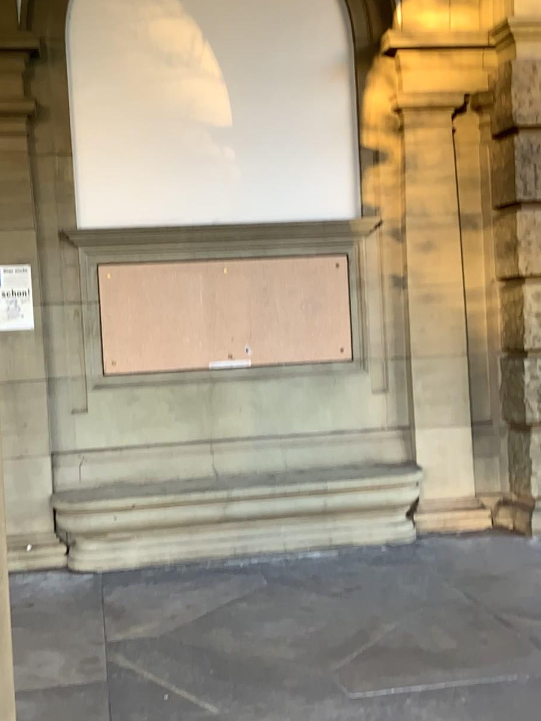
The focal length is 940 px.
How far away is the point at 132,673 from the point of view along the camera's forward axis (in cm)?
414

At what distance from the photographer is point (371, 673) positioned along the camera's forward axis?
404cm

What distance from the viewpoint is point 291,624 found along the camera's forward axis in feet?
15.3

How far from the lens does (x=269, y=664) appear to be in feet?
13.7

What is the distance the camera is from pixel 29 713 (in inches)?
148
